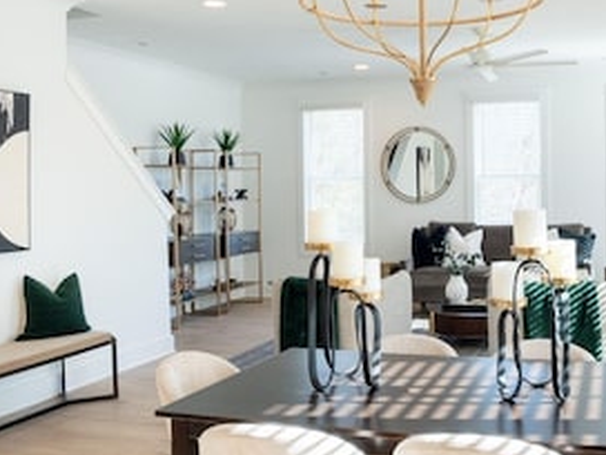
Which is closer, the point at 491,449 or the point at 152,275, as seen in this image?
the point at 491,449

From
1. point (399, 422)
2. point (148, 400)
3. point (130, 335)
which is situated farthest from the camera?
point (130, 335)

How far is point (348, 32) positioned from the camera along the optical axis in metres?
6.74

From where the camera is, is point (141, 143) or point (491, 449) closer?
point (491, 449)

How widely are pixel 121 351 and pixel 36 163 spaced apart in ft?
5.23

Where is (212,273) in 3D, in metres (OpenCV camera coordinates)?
(-0.98, 0.51, 9.42)

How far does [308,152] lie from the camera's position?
9.86 metres

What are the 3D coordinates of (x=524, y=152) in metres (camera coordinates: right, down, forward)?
(2.51, -0.84, 8.77)

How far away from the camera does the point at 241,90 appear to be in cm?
1010

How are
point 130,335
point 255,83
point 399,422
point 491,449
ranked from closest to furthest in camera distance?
point 491,449, point 399,422, point 130,335, point 255,83

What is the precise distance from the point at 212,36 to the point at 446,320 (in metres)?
3.14

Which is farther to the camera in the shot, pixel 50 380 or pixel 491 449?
pixel 50 380

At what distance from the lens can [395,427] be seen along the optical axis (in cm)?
221

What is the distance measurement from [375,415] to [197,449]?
1.93ft

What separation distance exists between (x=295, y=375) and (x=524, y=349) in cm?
94

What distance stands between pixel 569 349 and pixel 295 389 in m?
0.95

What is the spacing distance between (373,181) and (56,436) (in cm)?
538

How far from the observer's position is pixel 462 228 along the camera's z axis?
27.9 ft

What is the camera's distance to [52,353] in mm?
5076

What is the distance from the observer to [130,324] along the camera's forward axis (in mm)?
6502

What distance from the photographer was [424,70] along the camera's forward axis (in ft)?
8.56

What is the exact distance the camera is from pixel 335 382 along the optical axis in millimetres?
2750

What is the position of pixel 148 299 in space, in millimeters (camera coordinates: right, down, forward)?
(-1189, 566, 6704)
